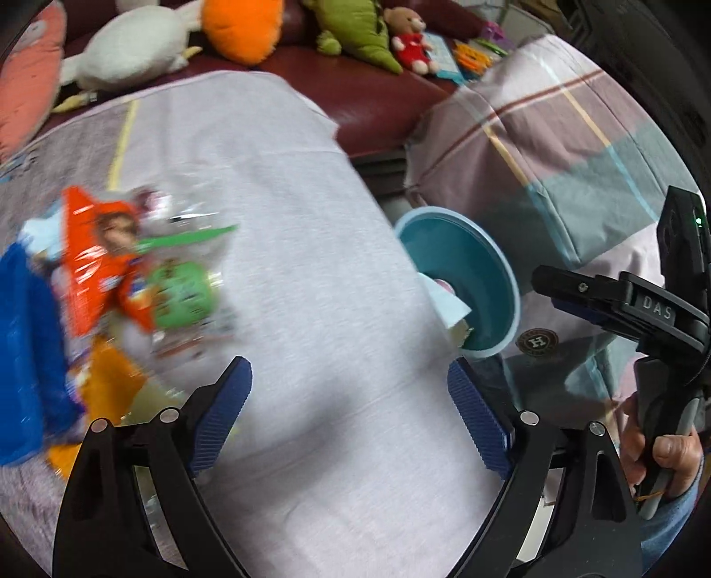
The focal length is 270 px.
In this image, the depth of the pale cloth at pixel (284, 213) is roughly 23 cm.
In this image, the depth of the spot at (181, 357) is roughly 16 cm.
In this image, the depth of the spot at (228, 388) is roughly 9 cm.
In this image, the depth of the spot at (433, 154) is roughly 45 cm.
In this image, the depth of the spot at (232, 218) is roughly 21 cm.
In this image, the depth of the spot at (459, 95) is roughly 39 cm.
The spot at (450, 97) sits 41 cm from the camera.
Going straight from the spot at (427, 384) to the pale cloth at pixel (284, 213) covers 19 cm.
